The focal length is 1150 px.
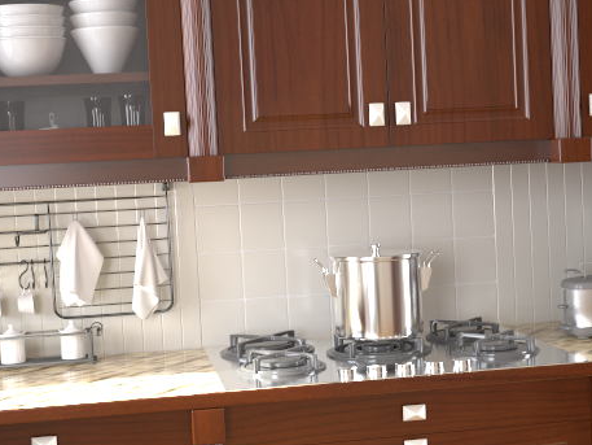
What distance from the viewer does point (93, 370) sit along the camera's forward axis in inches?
108

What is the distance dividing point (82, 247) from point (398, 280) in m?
0.80

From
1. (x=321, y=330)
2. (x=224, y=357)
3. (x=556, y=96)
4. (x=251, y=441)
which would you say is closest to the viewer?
(x=251, y=441)

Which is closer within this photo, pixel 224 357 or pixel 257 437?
pixel 257 437

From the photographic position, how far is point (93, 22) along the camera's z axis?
8.16ft

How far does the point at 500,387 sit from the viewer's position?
8.34ft

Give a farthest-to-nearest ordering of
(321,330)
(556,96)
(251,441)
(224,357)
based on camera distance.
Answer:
(321,330) > (224,357) > (556,96) > (251,441)

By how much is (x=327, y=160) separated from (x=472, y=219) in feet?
2.21

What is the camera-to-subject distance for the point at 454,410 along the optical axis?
2.53 meters

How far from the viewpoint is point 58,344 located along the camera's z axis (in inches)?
116

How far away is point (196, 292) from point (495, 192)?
0.86 metres

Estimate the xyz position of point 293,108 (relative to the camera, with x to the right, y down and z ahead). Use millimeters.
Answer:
(-6, -254, 2559)

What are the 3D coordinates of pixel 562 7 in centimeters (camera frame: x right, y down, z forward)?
(61, -49, 262)

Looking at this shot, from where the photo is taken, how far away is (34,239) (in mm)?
2934

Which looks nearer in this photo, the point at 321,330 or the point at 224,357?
the point at 224,357

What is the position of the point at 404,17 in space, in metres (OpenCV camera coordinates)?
(0.25, -0.46, 2.59)

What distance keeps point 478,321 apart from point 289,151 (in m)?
0.79

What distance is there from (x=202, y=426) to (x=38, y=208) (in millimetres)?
845

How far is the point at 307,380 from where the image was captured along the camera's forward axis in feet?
8.10

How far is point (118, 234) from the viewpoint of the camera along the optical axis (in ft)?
9.73

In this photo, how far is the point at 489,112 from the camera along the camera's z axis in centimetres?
264

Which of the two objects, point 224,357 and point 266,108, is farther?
point 224,357

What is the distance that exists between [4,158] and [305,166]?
0.66 meters
